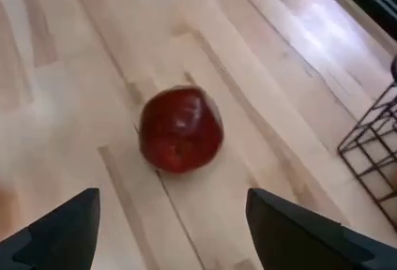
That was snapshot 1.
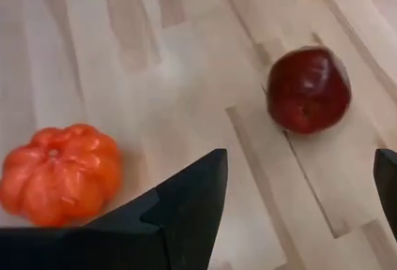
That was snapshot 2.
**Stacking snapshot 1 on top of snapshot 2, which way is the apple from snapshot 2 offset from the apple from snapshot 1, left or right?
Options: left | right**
right

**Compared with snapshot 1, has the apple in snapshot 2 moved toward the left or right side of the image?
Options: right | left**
right

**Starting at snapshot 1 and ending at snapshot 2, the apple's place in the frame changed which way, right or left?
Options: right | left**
right

